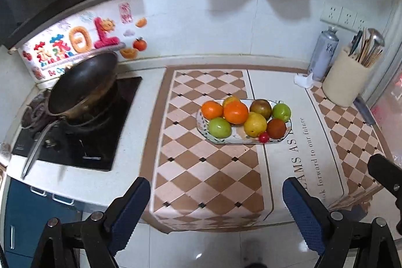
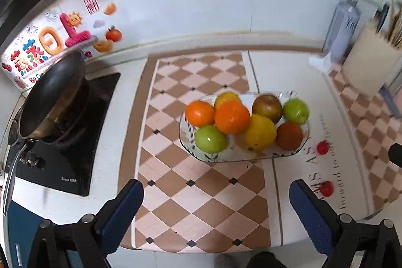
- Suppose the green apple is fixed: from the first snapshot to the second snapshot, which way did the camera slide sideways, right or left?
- left
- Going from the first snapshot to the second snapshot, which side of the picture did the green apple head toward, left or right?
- right
